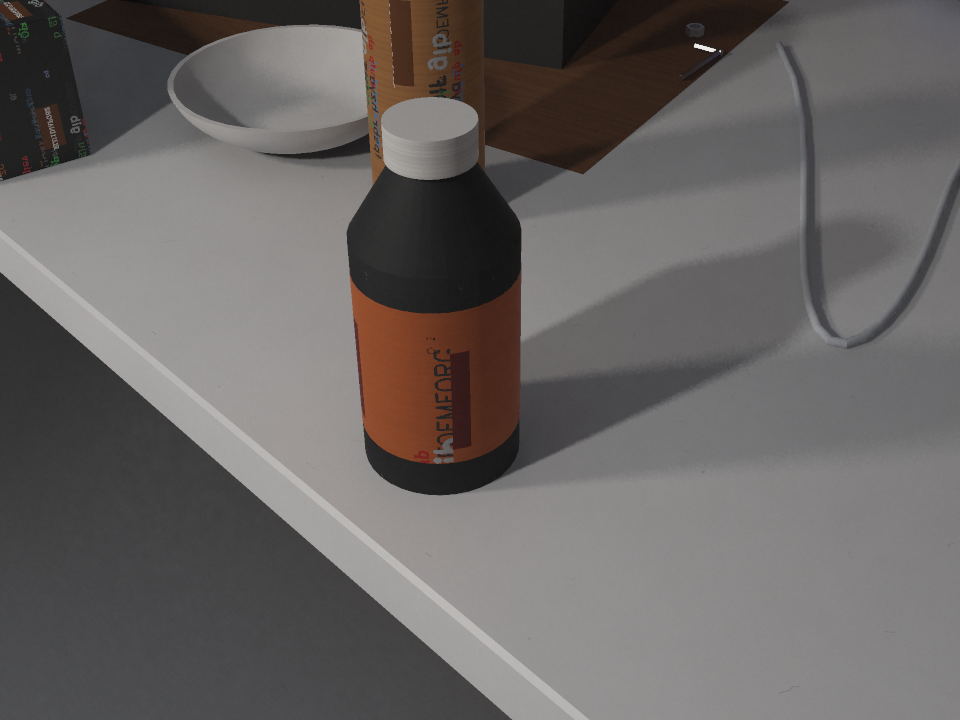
* **the bottle at (436, 306) span across (cm):** 5.5
* **the bottle at (436, 306) end-to-end length (cm):** 13.8
* **camera-to-bowl at (277, 88) distance (cm):** 70.2
* **front-most of the hex key at (702, 62), the bottle at (436, 306):** bottle
